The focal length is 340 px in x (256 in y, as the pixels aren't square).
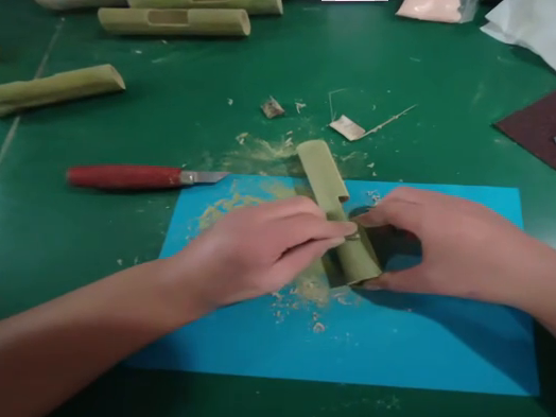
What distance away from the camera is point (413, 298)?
9.45 inches

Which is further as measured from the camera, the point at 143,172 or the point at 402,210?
the point at 143,172

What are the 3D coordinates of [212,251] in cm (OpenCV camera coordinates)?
(-3.6, 3.4, 21.1)

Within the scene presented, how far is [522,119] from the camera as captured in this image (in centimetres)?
28.7

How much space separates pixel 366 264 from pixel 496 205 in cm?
13.5

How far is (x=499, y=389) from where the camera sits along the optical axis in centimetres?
19.7

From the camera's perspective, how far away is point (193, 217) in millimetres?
314

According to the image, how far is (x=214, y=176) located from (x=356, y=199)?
128 millimetres

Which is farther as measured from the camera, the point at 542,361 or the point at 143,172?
the point at 143,172

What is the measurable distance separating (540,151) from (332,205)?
8.16 inches

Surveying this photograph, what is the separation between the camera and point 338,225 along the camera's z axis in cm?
23.3

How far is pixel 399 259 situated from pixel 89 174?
279 mm

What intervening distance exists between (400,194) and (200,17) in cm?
33.5

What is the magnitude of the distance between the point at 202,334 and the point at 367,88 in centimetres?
33.1

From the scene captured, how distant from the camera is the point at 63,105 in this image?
0.410 metres

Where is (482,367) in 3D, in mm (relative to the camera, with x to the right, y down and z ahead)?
(145, 151, 207)

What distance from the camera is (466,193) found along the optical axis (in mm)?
263

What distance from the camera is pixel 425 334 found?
8.90 inches

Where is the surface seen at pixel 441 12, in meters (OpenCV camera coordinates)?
(0.179, -0.284, 0.355)

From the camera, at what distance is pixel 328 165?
286 millimetres
